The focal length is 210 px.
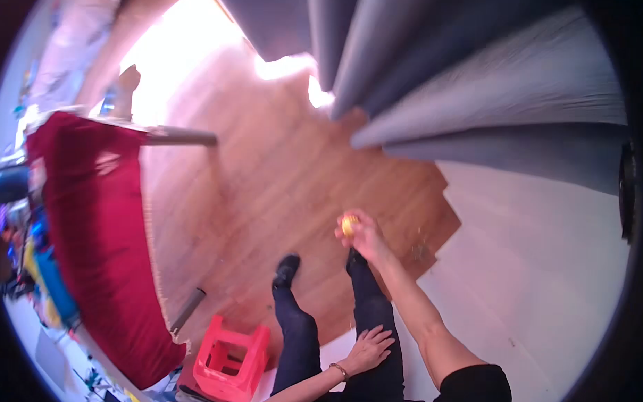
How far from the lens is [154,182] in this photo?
33.39 inches

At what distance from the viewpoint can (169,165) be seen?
83.8cm

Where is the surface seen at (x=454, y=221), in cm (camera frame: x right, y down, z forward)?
(64.9, 10.6, 89.1)

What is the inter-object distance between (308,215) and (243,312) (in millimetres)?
729

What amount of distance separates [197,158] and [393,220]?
95.2 cm

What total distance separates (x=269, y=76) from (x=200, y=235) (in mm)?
834

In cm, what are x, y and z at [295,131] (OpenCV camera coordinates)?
(-10.5, -28.9, 85.1)

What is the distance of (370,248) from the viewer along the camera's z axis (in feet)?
1.506

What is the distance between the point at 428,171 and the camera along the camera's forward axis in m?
0.841

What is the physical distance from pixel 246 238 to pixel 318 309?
0.535 metres

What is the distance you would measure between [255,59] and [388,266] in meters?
0.942

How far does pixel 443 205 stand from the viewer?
2.875 ft

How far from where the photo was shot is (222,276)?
3.350 ft

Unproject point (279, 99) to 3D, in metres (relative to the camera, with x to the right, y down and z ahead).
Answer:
(-0.177, -0.434, 0.826)

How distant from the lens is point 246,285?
1.048m

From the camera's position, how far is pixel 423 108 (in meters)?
0.249

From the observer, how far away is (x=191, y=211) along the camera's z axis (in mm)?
906
